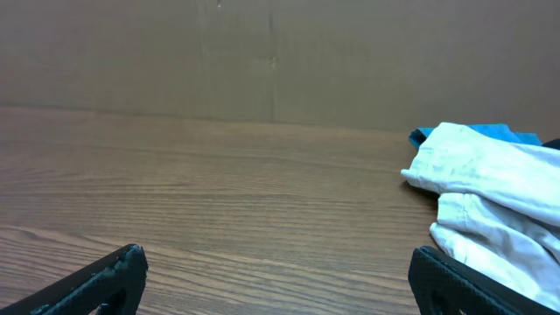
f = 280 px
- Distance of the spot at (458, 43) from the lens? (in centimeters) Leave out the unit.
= 50.8
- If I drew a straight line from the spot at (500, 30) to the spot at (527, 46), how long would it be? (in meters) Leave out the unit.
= 0.059
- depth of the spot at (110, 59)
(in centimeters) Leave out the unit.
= 62.1
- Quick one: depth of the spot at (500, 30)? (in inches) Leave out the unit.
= 19.3
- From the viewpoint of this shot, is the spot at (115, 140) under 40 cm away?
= No.
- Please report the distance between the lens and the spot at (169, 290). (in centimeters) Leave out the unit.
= 27.7
